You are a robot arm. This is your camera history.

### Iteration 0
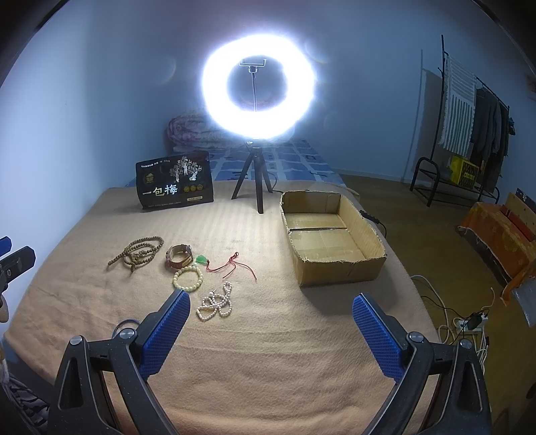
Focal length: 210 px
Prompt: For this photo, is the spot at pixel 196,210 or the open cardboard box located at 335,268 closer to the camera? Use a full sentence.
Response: Of the spot at pixel 196,210 and the open cardboard box located at 335,268, the lower depth value goes to the open cardboard box located at 335,268.

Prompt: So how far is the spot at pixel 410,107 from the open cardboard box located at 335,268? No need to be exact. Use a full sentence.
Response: The actual distance between the spot at pixel 410,107 and the open cardboard box located at 335,268 is close to 2.12m.

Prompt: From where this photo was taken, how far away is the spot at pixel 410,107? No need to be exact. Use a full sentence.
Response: In camera coordinates, the spot at pixel 410,107 has a depth of 1.41m.


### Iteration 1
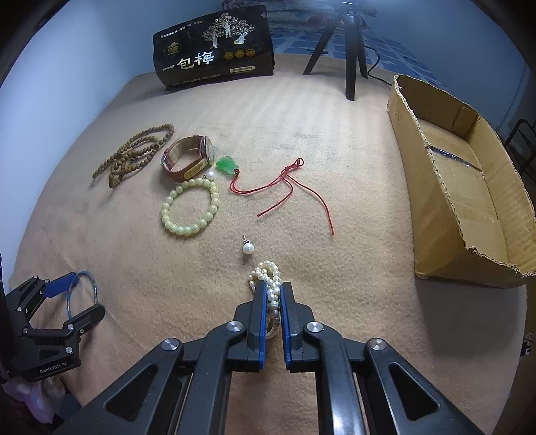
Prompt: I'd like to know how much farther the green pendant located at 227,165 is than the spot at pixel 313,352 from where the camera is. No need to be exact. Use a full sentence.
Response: From the camera, the green pendant located at 227,165 is more distant than the spot at pixel 313,352 by 0.13m.

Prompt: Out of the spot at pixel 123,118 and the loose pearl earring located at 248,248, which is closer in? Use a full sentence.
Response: Of the spot at pixel 123,118 and the loose pearl earring located at 248,248, the shallower in depth is the loose pearl earring located at 248,248.

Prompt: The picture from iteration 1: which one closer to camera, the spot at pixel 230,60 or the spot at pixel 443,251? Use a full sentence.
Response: Of the spot at pixel 443,251 and the spot at pixel 230,60, the one nearer the lens is the spot at pixel 443,251.

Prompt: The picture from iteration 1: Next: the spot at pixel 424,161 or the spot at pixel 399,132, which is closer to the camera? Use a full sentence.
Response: Between the spot at pixel 424,161 and the spot at pixel 399,132, the lens is nearest to the spot at pixel 424,161.

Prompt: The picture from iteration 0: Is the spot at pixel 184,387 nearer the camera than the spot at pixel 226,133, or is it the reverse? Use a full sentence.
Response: Of the two, the spot at pixel 184,387 and the spot at pixel 226,133, the one nearest the camera is the spot at pixel 184,387.

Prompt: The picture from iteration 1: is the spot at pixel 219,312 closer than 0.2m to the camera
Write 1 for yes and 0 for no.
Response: 1

